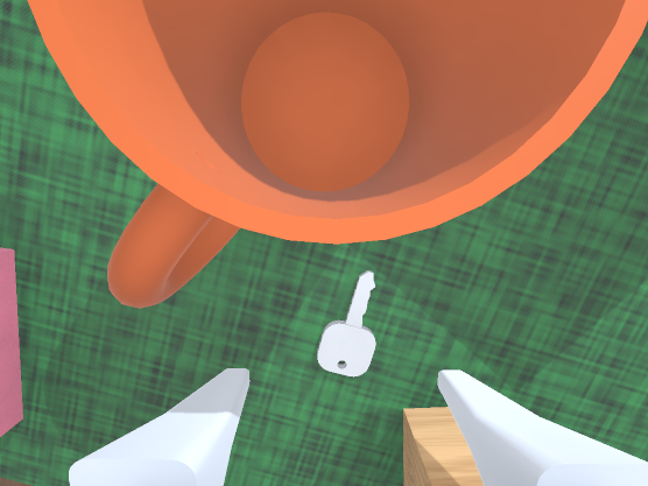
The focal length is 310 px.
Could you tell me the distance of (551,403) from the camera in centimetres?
14.4

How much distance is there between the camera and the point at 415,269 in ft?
0.43

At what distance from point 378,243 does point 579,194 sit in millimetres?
80

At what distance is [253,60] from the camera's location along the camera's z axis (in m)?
0.11

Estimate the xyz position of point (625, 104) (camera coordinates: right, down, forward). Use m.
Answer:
(0.111, -0.051, 0.119)

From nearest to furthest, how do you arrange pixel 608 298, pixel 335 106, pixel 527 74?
pixel 527 74 → pixel 335 106 → pixel 608 298

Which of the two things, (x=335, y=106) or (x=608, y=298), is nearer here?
(x=335, y=106)

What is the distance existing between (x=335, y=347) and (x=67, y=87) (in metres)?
0.15

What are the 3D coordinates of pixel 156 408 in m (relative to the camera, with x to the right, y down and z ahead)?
(-0.078, 0.077, 0.142)

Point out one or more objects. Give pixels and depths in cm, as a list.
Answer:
- key (350,336): 13.3 cm
- mug (328,90): 11.3 cm

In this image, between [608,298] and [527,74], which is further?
[608,298]

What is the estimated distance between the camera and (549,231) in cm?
12.8

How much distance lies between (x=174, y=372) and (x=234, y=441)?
0.04 m

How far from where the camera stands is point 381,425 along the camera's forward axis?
0.14 m

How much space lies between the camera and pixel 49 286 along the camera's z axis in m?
0.13

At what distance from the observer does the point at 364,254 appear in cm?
12.9

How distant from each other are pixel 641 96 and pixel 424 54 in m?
0.09

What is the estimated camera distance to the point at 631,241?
5.10 inches
